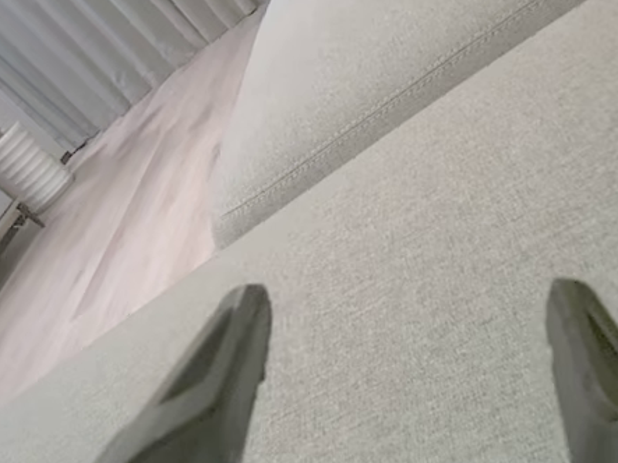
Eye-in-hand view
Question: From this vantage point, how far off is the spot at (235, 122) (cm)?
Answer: Roughly 76.7 centimeters.

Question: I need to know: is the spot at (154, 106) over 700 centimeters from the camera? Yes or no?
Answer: No.

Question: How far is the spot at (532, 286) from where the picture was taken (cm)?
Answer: Close to 22.0 centimeters.

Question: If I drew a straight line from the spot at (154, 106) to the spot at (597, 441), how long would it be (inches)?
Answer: Looks like 141.7 inches.

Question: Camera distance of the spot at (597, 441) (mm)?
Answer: Estimated at 77 millimeters.

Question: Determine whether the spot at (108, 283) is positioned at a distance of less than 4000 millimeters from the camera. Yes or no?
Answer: Yes.

